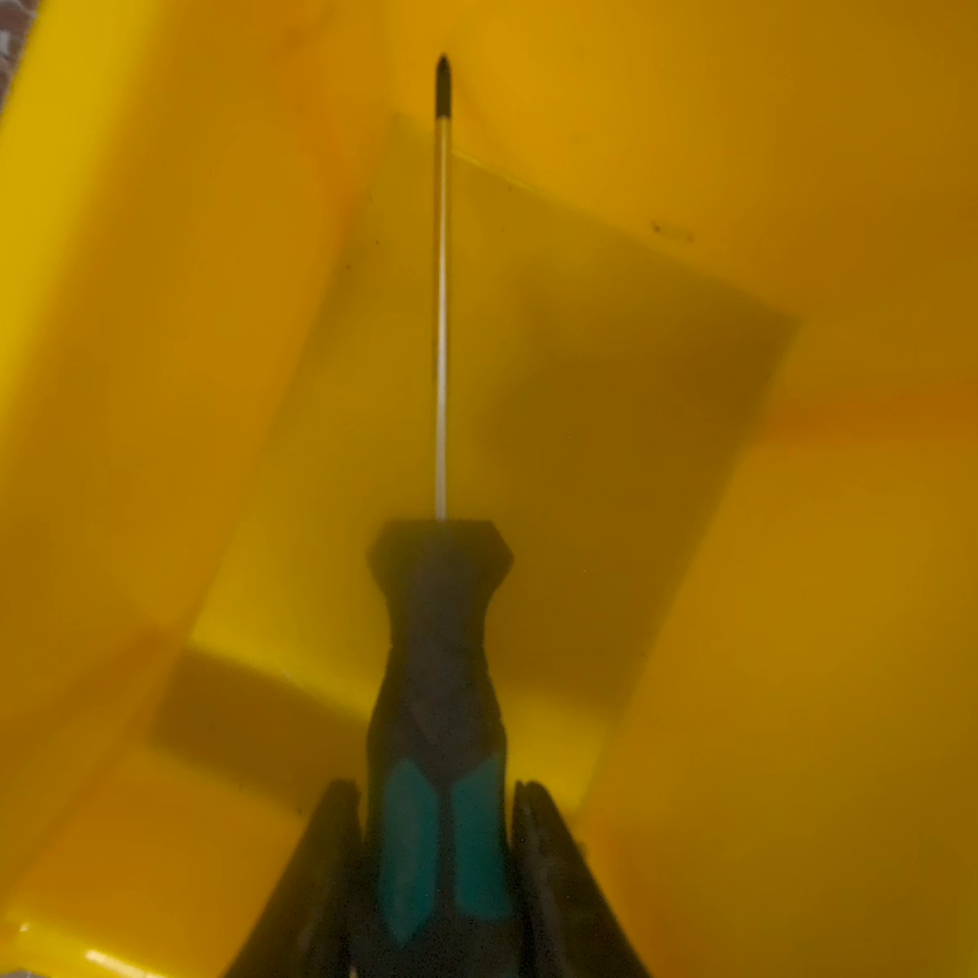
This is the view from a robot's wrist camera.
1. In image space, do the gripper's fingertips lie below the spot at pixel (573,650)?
yes
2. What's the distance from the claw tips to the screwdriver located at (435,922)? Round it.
1 inch
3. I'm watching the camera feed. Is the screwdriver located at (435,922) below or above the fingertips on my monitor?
below
